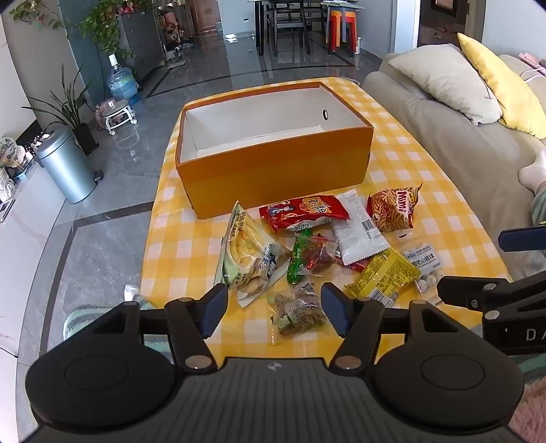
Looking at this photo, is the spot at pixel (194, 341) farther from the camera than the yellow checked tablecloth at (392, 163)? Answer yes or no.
no

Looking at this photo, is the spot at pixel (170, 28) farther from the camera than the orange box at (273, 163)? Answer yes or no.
yes

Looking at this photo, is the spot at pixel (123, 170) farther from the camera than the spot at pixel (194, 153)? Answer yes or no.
yes

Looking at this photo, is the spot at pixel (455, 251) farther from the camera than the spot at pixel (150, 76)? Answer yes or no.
no

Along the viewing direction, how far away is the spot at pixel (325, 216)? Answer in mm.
335

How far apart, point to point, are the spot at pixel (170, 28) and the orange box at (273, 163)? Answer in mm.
5148

